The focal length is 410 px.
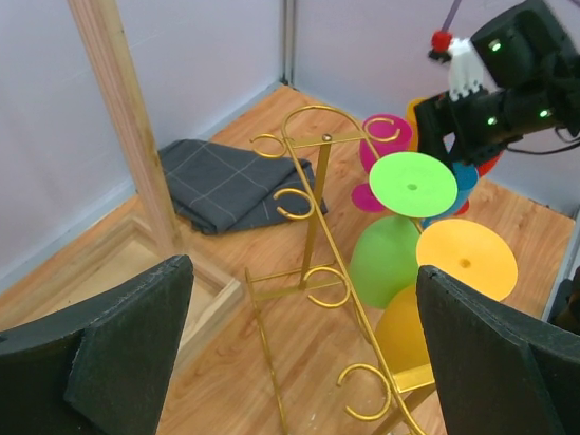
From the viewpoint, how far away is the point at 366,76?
92.6 centimetres

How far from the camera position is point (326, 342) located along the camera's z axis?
611 millimetres

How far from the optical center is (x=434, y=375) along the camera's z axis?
0.414ft

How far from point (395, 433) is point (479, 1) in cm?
69.8

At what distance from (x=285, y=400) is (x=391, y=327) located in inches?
9.39

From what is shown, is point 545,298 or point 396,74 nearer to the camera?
point 545,298

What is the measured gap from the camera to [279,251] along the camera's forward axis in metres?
0.711

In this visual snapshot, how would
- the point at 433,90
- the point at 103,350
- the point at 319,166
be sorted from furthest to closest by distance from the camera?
the point at 433,90
the point at 319,166
the point at 103,350

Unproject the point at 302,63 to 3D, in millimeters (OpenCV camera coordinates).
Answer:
(32, -380, 1016)

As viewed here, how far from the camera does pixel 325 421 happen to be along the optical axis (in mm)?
542

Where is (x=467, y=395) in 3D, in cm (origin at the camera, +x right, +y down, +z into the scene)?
(4.5, 4.5, 10.1)

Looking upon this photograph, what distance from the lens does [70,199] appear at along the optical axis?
2.366ft

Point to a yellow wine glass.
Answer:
(466,258)

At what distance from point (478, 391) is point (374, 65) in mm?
896

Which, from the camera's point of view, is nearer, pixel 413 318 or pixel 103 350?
pixel 103 350

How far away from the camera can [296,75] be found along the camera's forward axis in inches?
41.49

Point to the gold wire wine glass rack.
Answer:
(315, 204)

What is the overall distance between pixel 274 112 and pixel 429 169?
643 mm

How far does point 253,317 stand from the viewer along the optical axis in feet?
2.077

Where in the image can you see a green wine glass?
(411, 184)
